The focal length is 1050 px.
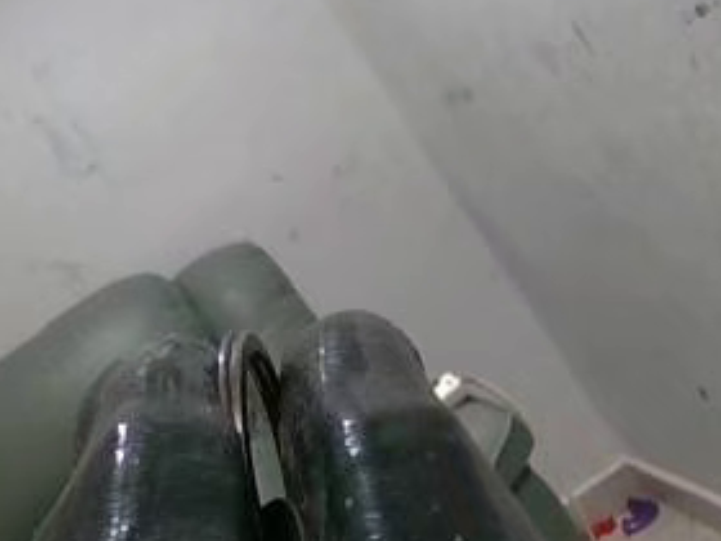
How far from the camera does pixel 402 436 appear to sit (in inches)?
2.86

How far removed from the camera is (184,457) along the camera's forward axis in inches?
2.76

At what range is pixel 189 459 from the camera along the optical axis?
0.070 meters

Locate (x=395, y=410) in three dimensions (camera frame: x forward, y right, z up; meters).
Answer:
(0.077, 0.002, -0.010)

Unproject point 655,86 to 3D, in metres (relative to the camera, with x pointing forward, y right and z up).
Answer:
(1.106, 0.292, 0.184)

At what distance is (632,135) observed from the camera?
1206 millimetres

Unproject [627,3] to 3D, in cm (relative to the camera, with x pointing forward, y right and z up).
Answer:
(106.0, 25.3, 25.6)

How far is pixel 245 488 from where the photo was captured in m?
0.071

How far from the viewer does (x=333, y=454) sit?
7.2 cm

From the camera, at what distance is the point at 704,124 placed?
1.071m

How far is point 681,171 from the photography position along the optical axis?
1.159m

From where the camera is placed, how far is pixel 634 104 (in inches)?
45.65
